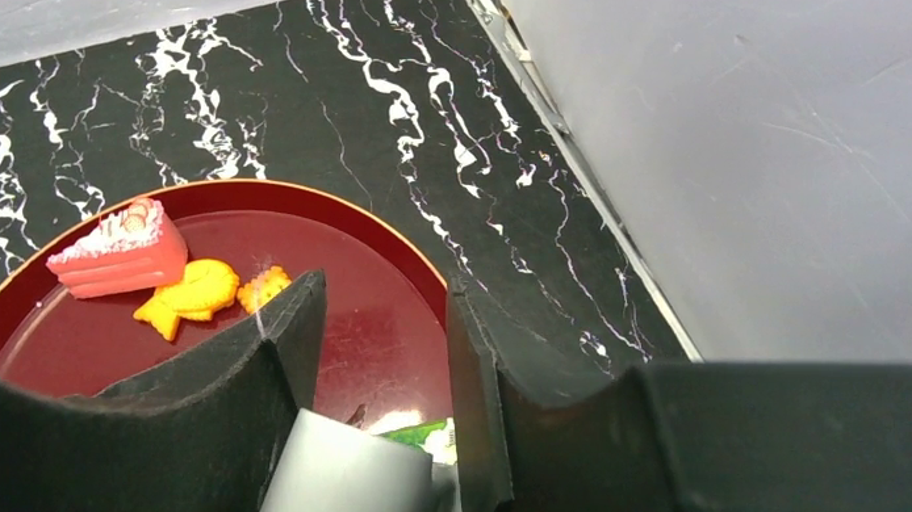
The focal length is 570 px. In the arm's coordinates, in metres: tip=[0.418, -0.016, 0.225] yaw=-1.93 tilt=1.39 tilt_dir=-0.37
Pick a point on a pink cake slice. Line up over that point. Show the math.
Pink cake slice: at (126, 257)
Going straight down, the gripper lands at: (374, 423)
Offset right in the picture ≈ -0.143 m
Offset up in the picture ≈ 0.082 m
Picture right, in the arm's axes = (cos(yaw), sin(yaw)) = (cos(-1.93), sin(-1.93)) = (-0.352, -0.936)
Picture up, in the arm's axes = (-sin(yaw), cos(yaw)) = (0.936, -0.352)
Move = offset right × picture right + offset up × picture up = -0.143 × (-0.352, -0.936) + 0.082 × (0.936, -0.352) = (0.127, 0.105) m
New position = tip + move = (0.418, -0.016) + (0.127, 0.105) = (0.545, 0.089) m
Length of the move = √(0.127² + 0.105²) = 0.165 m
Already lined up (within 0.02 m)? 0.165 ≥ 0.02, so no
